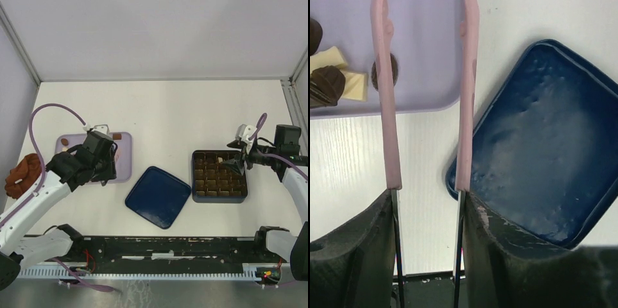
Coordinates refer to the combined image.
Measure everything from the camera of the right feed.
What's the depth of the lilac tray at column 426, row 57 in this frame?
265 mm
I need to know which of the point at column 583, row 228 and the point at column 361, row 284 is farther from the camera.
the point at column 583, row 228
What's the camera depth reading for the point at column 379, row 163?
283 mm
Report the depth value at the point at column 349, row 123.
266 mm
Please give distance of the point at column 379, row 163 from the lilac tray at column 426, row 57.
115 mm
